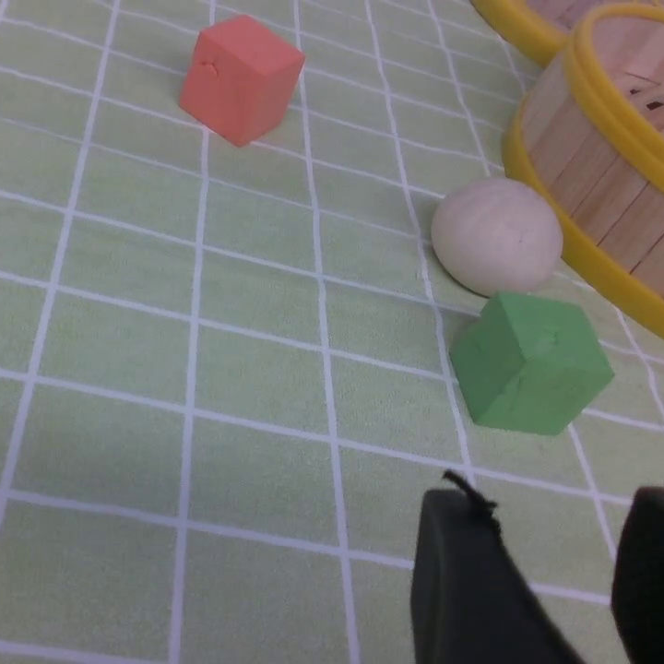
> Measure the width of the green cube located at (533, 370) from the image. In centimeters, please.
5.5 centimeters
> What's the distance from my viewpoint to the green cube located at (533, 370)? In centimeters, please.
27.6 centimeters
